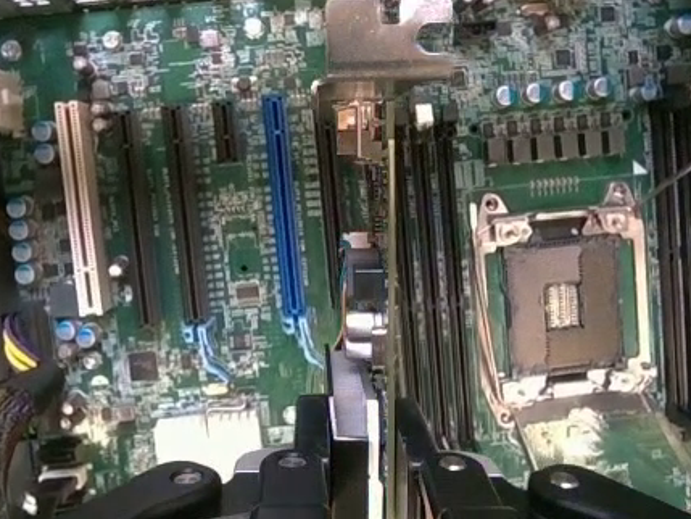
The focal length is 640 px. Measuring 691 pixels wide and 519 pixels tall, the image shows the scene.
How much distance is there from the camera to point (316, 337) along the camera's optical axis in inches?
10.74

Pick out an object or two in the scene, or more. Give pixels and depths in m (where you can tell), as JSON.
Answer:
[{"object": "gpu", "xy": [363, 286]}, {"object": "processor socket", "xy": [561, 300], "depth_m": 0.279}]

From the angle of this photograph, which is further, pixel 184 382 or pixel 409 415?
pixel 184 382

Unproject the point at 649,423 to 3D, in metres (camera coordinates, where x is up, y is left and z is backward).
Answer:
(-0.072, -0.134, -0.290)

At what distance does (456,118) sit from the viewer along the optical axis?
9.73 inches

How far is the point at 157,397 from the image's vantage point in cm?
27.1

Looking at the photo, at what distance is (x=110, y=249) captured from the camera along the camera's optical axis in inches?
10.27

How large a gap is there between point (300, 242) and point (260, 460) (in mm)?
157

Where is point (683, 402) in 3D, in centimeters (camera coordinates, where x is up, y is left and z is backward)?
(-6.2, -14.7, -28.8)

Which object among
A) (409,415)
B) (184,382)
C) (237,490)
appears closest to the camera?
(237,490)

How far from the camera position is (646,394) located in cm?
28.1

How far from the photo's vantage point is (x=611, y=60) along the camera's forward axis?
0.269 m

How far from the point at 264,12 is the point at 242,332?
13.4 centimetres

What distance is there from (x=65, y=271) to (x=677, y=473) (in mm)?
282

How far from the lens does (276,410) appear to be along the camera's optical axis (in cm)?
27.5

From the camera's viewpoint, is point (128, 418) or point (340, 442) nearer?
point (340, 442)

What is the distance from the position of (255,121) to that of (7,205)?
10.6cm

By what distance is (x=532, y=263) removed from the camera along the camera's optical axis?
0.275 m
